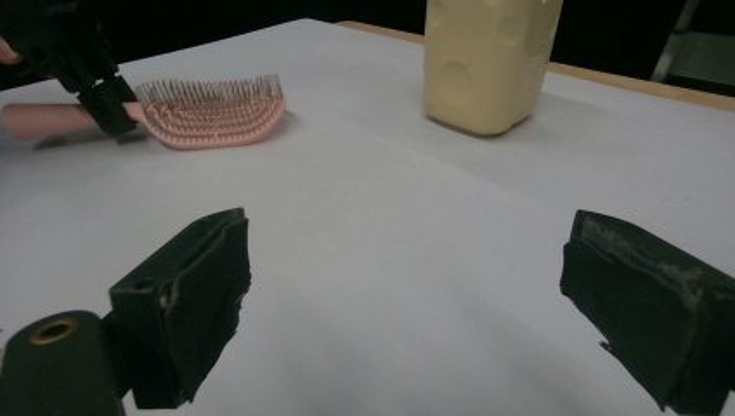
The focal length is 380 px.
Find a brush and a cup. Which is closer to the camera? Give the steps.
Brush: pixel (214, 113), depth ~ 33.3 cm
Cup: pixel (491, 61), depth ~ 26.5 cm
Comparison: 26.5 < 33.3
Closer: cup
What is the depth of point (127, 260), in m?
0.217
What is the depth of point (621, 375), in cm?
15.2
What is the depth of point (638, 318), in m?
0.070
